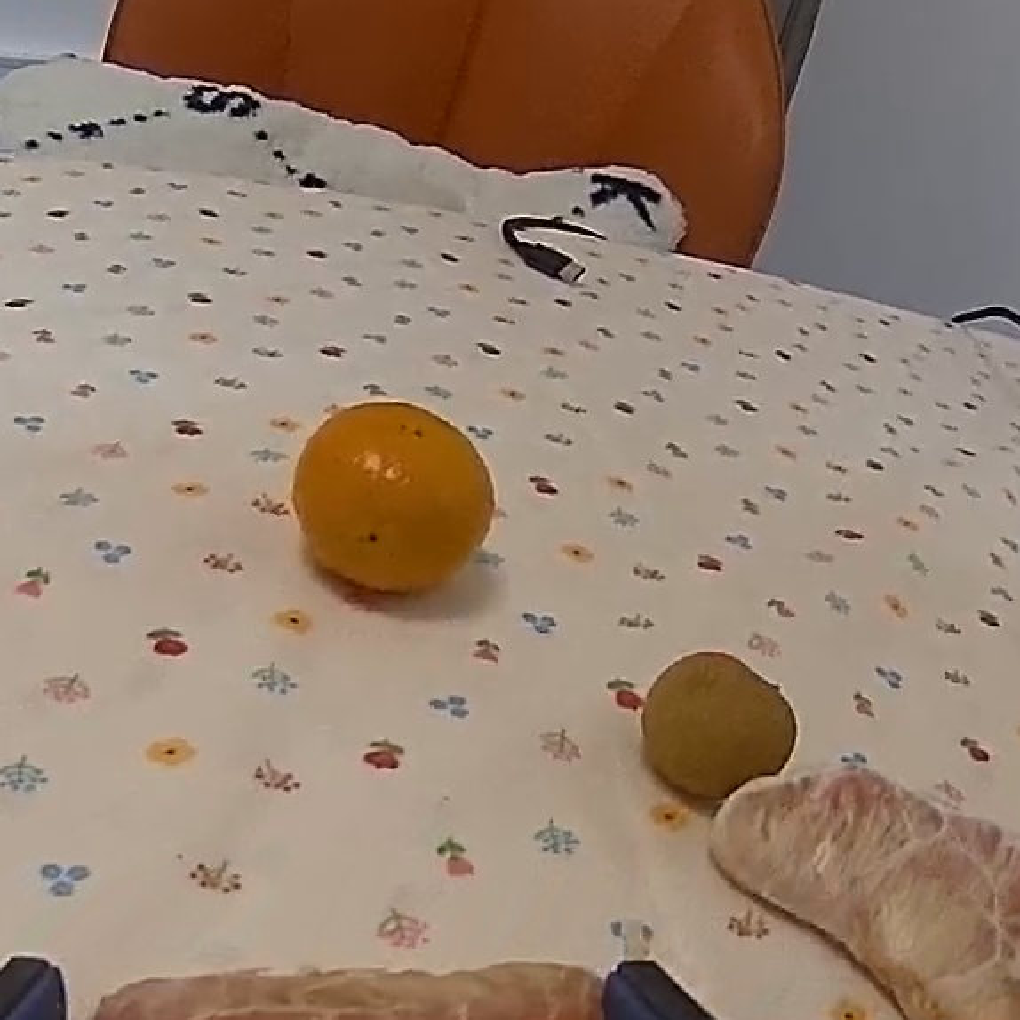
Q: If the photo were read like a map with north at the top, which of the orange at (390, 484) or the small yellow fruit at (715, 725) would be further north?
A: the orange
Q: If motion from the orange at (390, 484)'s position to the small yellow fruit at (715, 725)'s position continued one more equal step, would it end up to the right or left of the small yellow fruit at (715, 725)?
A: right
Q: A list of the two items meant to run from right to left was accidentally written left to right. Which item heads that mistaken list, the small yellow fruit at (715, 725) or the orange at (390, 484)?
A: the orange
